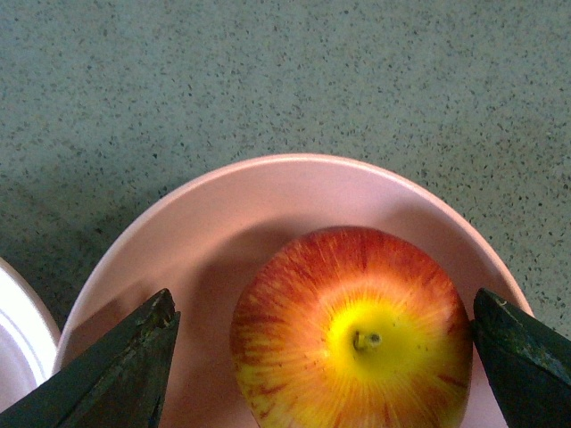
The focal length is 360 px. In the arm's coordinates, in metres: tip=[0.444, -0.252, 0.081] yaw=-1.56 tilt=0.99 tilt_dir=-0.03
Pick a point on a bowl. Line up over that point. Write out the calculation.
Bowl: at (268, 205)
Spot straight below the gripper: (316, 293)
Offset right in the picture ≈ -0.015 m
Offset up in the picture ≈ 0.034 m
Picture right, in the arm's axes = (cos(yaw), sin(yaw)) = (cos(-1.56), sin(-1.56)) = (0.011, -1.000)
Picture up, in the arm's axes = (-sin(yaw), cos(yaw)) = (1.000, 0.011)
Move = offset right * picture right + offset up * picture up = -0.015 * (0.011, -1.000) + 0.034 * (1.000, 0.011) = (0.034, 0.015) m
New position = tip + move = (0.444, -0.252) + (0.034, 0.015) = (0.478, -0.237) m
Length of the move = sqrt(0.034^2 + 0.015^2) = 0.037 m
Lined up before the move (within 0.02 m)? 0.037 >= 0.02, so no
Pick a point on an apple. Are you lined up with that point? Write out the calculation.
Apple: at (352, 339)
Spot straight below the gripper: (316, 293)
Offset right in the picture ≈ 0.007 m
Offset up in the picture ≈ -0.014 m
Picture right, in the arm's axes = (cos(yaw), sin(yaw)) = (cos(-1.56), sin(-1.56)) = (0.011, -1.000)
Picture up, in the arm's axes = (-sin(yaw), cos(yaw)) = (1.000, 0.011)
Move = offset right * picture right + offset up * picture up = 0.007 * (0.011, -1.000) + (-0.014) * (1.000, 0.011) = (-0.014, -0.007) m
New position = tip + move = (0.444, -0.252) + (-0.014, -0.007) = (0.430, -0.259) m
Length of the move = sqrt((-0.014)^2 + (-0.007)^2) = 0.016 m
Lined up (within 0.02 m)? 0.016 < 0.02, so yes
